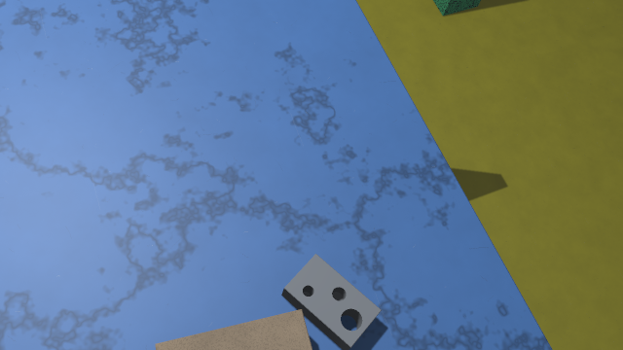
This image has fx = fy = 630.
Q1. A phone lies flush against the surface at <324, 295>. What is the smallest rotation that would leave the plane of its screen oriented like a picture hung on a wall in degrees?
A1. 90

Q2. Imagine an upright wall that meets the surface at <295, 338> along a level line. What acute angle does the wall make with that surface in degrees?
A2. 90

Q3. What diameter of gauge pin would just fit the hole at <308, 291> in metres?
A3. 0.01

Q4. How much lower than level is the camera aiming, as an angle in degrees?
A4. 63

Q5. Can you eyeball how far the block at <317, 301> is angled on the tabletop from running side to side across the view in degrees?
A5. 41

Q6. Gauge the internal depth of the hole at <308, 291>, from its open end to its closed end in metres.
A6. 0.02

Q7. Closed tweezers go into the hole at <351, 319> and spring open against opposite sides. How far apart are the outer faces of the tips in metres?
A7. 0.02

